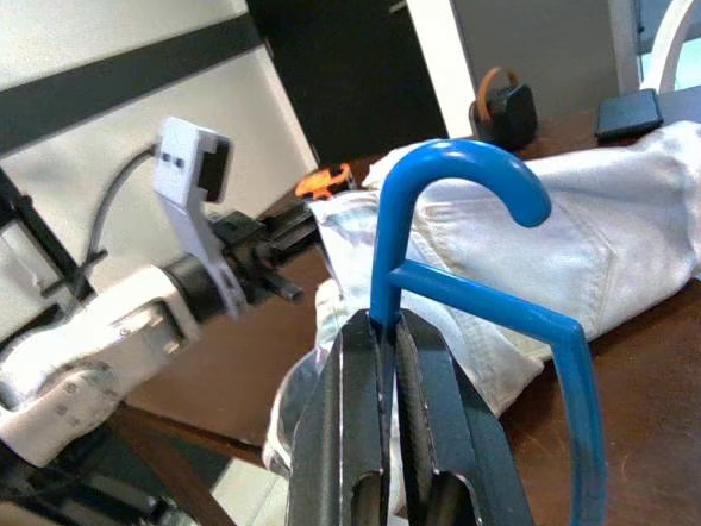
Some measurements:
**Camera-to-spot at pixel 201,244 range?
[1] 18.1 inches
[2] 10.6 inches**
2

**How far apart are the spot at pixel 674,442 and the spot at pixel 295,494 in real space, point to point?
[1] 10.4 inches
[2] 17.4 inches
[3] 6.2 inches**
1

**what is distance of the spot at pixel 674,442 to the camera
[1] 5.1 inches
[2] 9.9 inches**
2

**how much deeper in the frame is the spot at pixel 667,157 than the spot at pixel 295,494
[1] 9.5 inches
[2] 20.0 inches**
1

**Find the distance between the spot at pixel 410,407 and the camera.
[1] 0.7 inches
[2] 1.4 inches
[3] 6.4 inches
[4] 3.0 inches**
4

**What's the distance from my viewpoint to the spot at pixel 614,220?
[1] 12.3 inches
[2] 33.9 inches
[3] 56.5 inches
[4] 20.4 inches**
1

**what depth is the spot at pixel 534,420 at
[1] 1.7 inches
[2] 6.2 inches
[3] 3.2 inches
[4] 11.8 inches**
4

